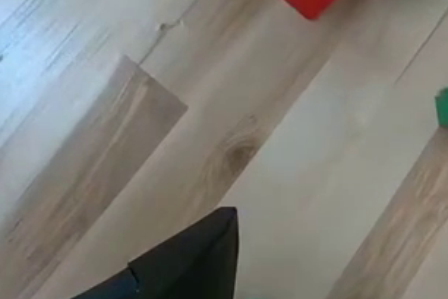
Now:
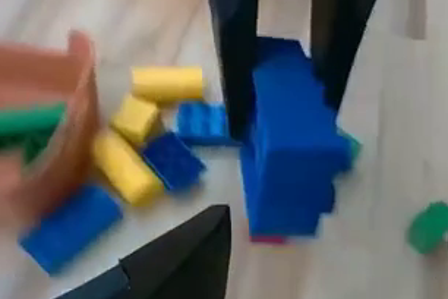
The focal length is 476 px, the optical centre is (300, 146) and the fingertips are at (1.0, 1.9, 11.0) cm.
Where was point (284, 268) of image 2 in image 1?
[297, 46]
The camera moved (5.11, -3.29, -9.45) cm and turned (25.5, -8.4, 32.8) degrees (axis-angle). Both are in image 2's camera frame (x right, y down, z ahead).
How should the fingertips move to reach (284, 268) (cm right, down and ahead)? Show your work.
Match in image 1: (297, 46)
Lens distortion: small
With the camera's turn undone = (297, 46) rotated by (-25.5, 8.4, -32.8) degrees = (371, 248)
Disparity in x = 371 − 284 = 87 px
Pixels from centre = 371 − 300 = 71 px
Depth = (focal length × move right − pixels from centre × move ahead) ÷ disparity = (476 × 5.11 − 71 × (-9.45)) ÷ 87 = (2432.36 − (-670.95)) ÷ 87 = 3103.31 ÷ 87 = 35.7 cm
Right of the camera = (x − centre x) × depth ÷ focal length = (284 − 300) × 35.7 ÷ 476 = -1.2 cm
Down from the camera = (y − centre y) × depth ÷ focal length = (268 − 146) × 35.7 ÷ 476 = 9.2 cm
Offset = (right, down, depth) − fingertips = (-1.2, 9.2, 35.7) − (1.0, 1.9, 11.0) = (-2.2, 7.3, 24.7) cm
If I closed now, would that point be between the fingertips? no
